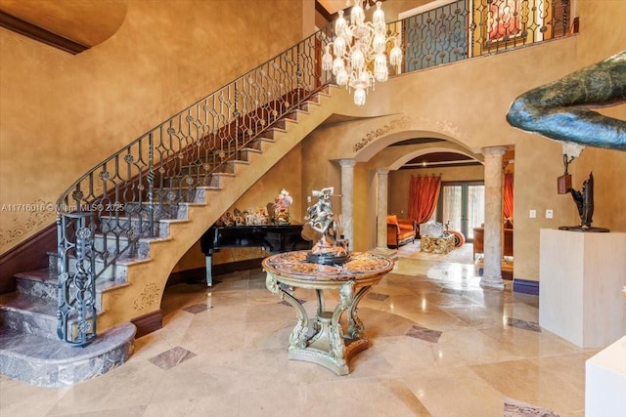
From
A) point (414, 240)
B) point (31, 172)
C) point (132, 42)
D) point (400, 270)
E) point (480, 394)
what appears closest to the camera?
point (480, 394)

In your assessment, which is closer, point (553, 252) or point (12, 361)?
point (12, 361)

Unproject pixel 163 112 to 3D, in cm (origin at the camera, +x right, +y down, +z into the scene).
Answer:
(-212, -136, 437)

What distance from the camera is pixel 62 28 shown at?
3.04 metres

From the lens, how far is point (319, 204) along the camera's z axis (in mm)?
2625

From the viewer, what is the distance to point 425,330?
3.00m

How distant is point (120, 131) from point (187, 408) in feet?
11.3

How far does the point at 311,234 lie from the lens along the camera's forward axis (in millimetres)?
6445

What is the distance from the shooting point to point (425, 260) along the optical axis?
22.7 feet

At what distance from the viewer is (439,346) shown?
267 centimetres

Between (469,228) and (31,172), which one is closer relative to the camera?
(31,172)

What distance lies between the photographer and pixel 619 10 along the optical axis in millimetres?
3092

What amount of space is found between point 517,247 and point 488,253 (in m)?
0.40

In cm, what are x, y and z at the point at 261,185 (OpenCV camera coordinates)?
(-98, -45, 587)

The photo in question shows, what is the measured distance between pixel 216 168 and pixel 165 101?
1.57 m

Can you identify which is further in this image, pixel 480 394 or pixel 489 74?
pixel 489 74

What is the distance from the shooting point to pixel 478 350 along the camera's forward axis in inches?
102

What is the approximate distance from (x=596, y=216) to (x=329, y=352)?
3424mm

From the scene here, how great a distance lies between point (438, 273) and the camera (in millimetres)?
5535

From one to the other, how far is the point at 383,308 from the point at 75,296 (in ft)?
9.91

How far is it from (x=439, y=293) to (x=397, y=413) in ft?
9.06

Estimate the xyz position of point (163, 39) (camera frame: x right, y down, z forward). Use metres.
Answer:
(-2.14, -2.43, 4.40)

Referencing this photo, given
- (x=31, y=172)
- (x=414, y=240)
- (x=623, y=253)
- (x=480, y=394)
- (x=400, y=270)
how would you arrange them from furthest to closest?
(x=414, y=240) > (x=400, y=270) > (x=31, y=172) > (x=623, y=253) > (x=480, y=394)
